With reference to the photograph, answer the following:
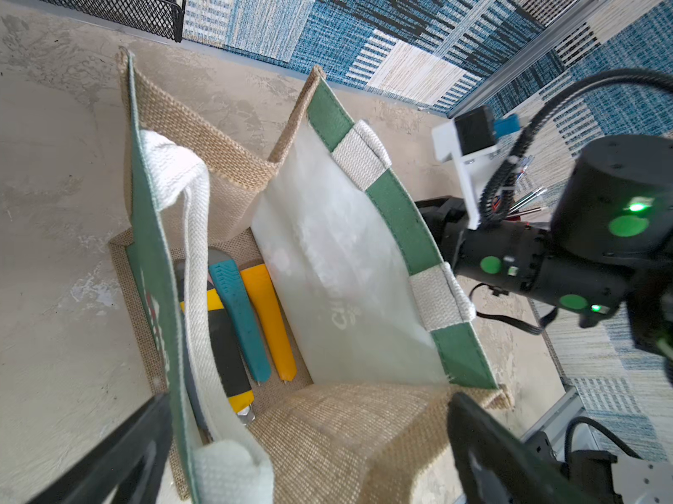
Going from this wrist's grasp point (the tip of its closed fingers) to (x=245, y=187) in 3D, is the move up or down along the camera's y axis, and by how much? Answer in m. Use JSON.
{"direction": "up", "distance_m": 0.085}

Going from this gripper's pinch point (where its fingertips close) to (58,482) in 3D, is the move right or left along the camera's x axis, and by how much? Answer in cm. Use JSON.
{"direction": "left", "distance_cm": 5.2}

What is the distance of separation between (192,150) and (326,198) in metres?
0.13

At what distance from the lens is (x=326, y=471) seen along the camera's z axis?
0.16 meters

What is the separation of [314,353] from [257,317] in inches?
3.31

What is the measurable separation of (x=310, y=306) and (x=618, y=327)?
75.0 cm

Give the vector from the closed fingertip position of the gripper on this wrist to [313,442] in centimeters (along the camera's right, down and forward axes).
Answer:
(-0.6, 6.3, 8.3)

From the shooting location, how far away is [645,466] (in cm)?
41.5

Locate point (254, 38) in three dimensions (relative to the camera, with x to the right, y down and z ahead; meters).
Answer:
(-0.150, -0.362, 0.490)

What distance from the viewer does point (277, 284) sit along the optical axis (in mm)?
365

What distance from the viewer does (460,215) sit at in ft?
0.91

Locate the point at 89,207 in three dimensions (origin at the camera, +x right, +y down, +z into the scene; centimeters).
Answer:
(-27.0, -4.6, 28.4)

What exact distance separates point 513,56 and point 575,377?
0.77 meters

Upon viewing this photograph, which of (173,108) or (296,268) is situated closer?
(173,108)

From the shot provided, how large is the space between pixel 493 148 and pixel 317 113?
14.0cm

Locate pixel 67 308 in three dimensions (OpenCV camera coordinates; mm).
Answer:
(-260, 51, 251)

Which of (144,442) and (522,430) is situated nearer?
(144,442)

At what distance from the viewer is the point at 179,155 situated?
11.6 cm

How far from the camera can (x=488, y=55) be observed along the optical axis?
721 mm

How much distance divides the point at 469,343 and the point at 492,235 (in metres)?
0.11

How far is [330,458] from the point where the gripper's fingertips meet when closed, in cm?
9.1

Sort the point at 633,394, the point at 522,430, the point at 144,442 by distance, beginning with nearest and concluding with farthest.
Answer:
the point at 144,442
the point at 522,430
the point at 633,394

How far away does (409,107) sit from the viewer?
0.78 metres

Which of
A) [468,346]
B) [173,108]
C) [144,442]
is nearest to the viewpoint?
[144,442]

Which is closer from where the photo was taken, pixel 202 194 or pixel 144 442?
pixel 144 442

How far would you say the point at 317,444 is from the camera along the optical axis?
6.91 inches

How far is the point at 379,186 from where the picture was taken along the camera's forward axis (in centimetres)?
21.6
